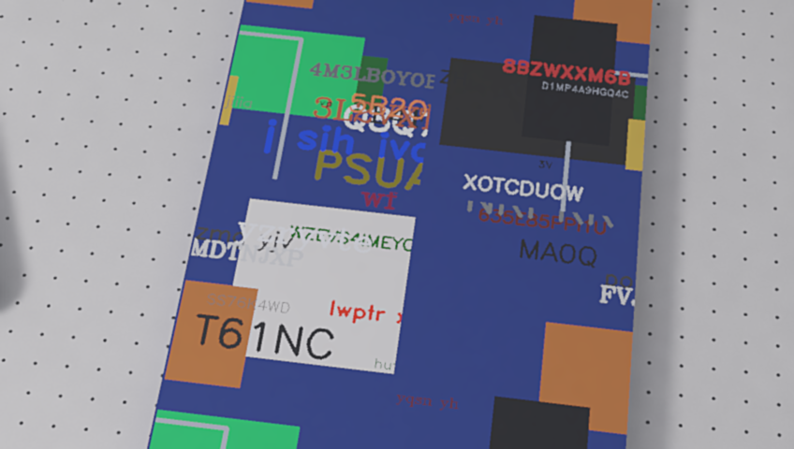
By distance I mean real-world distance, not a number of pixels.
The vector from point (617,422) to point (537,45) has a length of one hundred thirty-four millimetres.
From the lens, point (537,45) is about five hundred twenty millimetres away.
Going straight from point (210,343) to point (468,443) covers eighty-two millimetres.
